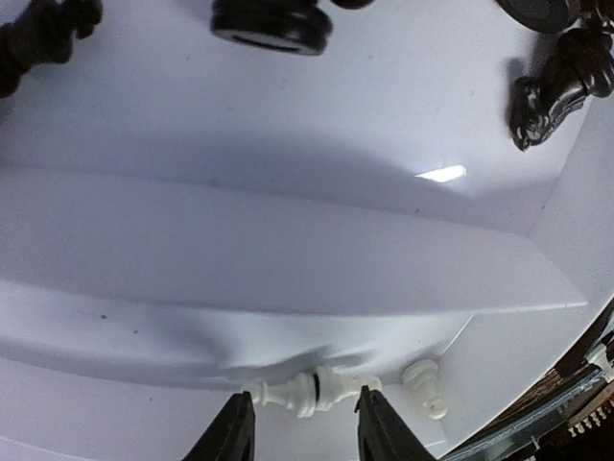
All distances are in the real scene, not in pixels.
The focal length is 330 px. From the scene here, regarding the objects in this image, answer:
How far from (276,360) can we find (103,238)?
0.219ft

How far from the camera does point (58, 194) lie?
52 mm

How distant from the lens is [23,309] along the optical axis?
73mm

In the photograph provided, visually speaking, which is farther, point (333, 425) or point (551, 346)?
point (333, 425)

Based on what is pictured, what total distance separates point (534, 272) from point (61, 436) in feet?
0.516

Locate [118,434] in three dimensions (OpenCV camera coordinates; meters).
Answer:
(-0.061, 0.069, 0.086)

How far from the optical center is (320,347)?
96 millimetres

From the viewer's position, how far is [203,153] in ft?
0.201

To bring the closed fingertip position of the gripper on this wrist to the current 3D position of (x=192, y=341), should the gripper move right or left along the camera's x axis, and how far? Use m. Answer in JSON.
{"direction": "left", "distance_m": 0.033}

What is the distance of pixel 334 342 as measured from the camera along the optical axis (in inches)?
3.75

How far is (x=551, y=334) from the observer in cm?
7.6

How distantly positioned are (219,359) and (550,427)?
0.822 metres

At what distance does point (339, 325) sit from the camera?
0.090 m

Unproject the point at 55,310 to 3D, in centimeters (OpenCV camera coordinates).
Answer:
(-6.9, 2.2, 7.4)

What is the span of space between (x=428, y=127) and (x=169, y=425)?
0.119 metres

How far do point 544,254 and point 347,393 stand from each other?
78 mm

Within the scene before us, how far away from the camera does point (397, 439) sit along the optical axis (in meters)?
0.063

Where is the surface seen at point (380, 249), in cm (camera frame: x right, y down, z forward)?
(1.7, 0.4, 6.6)

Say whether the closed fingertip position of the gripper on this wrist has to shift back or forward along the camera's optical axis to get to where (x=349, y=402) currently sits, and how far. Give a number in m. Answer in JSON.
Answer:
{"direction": "forward", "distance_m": 0.020}

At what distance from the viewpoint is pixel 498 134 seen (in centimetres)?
6.8

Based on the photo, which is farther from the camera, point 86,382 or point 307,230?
point 86,382

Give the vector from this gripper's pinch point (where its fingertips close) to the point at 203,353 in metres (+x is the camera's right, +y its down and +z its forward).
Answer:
(-0.031, -0.017, 0.000)

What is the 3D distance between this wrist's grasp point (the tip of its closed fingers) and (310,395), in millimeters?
4

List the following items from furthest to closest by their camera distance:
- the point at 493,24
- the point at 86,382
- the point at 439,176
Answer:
the point at 86,382
the point at 439,176
the point at 493,24

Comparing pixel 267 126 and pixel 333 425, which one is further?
pixel 333 425

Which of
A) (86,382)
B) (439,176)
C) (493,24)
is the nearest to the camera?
(493,24)
